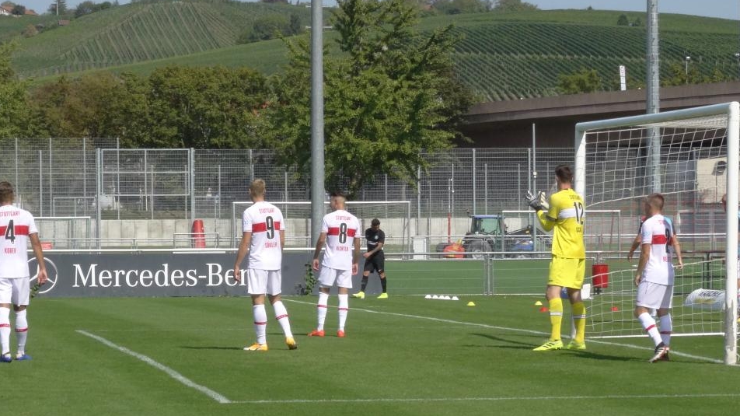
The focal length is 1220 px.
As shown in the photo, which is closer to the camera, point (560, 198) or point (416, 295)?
point (560, 198)

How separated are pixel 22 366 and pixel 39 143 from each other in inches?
1195

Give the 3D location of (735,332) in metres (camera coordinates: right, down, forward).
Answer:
(3.83, 1.30, 12.92)

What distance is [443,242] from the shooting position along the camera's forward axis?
138ft

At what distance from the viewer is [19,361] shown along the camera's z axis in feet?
42.8

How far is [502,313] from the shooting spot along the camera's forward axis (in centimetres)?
2157

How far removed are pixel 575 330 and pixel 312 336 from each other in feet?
12.0

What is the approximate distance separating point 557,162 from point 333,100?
808 cm

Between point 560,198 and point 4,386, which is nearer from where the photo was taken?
point 4,386

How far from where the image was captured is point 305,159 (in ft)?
139

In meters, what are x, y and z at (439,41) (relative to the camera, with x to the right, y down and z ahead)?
(2.48, -5.92, 43.42)

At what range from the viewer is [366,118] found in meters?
42.0

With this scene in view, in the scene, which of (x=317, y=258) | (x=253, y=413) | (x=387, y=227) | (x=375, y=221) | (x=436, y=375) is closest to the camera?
(x=253, y=413)

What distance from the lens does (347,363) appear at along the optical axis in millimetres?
12942

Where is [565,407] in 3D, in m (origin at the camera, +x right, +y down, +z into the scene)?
(1.58, 1.62, 9.96)

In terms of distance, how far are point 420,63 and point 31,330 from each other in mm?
26942

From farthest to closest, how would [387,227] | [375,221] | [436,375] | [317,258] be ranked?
[387,227] → [375,221] → [317,258] → [436,375]

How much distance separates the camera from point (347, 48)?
142 feet

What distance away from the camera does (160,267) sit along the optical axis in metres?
27.3

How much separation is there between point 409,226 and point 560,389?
29.8 meters

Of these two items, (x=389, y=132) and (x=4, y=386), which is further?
(x=389, y=132)

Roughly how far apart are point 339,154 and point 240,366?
29372mm

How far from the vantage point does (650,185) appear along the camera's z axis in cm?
1748
